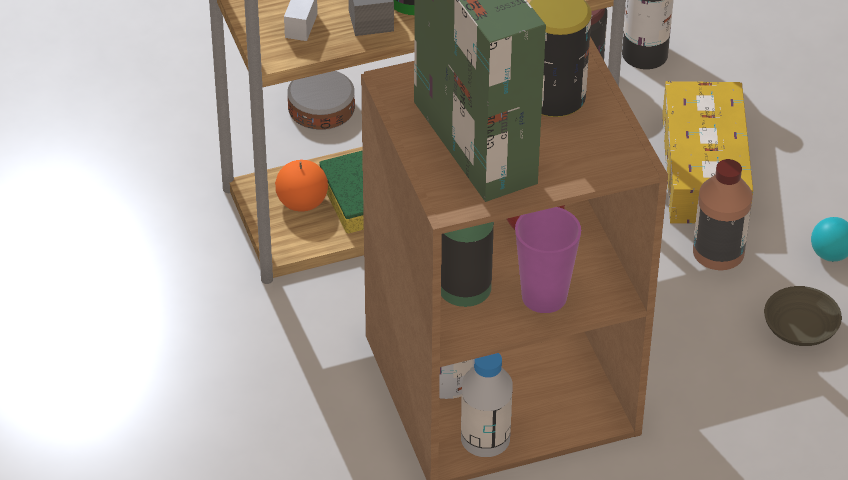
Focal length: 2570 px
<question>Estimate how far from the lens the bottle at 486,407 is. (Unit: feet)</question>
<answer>9.2 ft</answer>
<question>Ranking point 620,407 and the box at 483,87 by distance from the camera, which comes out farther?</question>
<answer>point 620,407</answer>
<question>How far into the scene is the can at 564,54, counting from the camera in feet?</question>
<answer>8.5 ft</answer>
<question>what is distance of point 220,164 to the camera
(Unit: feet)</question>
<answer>10.5 ft</answer>
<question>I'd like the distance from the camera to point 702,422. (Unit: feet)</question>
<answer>9.6 ft</answer>
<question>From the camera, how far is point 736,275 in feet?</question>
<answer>10.1 ft</answer>
